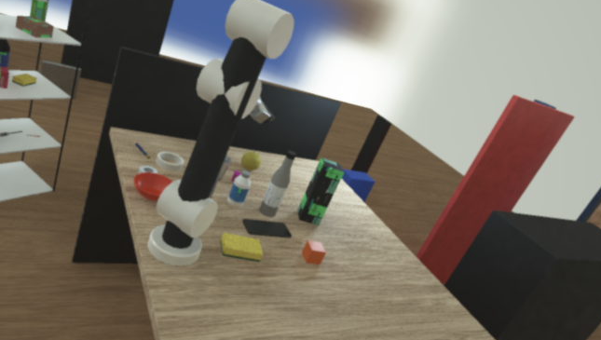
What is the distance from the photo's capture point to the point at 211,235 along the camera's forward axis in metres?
1.271

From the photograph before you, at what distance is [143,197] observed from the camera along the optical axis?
1.305 meters

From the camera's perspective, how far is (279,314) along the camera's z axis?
1093 millimetres

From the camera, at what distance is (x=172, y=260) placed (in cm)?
108.3

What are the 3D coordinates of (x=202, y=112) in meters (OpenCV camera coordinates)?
(-0.411, -0.242, 1.857)

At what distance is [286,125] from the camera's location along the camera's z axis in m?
2.077

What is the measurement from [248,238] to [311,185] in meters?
0.350

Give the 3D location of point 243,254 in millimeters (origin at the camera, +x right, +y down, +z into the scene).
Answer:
(-157, 232, 1222)

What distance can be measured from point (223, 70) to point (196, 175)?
250 mm

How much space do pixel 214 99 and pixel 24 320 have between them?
1258 millimetres

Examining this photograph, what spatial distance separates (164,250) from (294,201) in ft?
2.205

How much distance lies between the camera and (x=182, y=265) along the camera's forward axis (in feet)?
3.608

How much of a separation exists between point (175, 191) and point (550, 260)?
1.299 meters

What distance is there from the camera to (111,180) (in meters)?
1.833

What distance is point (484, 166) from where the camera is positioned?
103.47 inches

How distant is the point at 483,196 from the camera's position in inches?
109.47

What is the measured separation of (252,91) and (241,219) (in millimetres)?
523

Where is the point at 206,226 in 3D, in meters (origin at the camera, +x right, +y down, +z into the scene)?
(-0.238, 0.143, 1.117)
